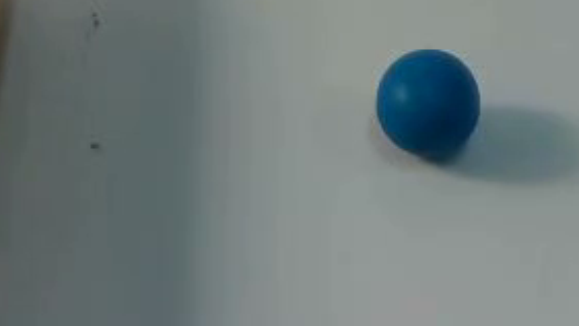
Determine the physical width of the small round blue ball at pixel (x=427, y=102). (in inches) Number only. -> 1.7
How far is the small round blue ball at pixel (x=427, y=102) from me, looking through this camera in inches? Number only. -> 19.4
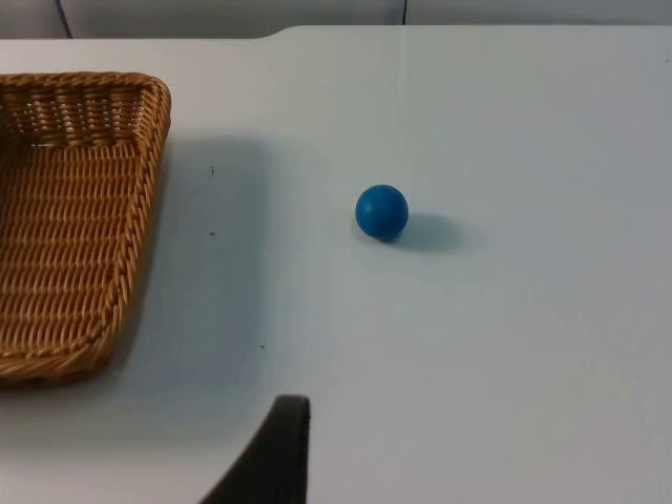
Determine the physical width of the small blue ball at pixel (x=380, y=210). (in inches) Number only. -> 1.7
How far is the small blue ball at pixel (x=380, y=210) from me, looking through this camera in inches? Number only. -> 19.4
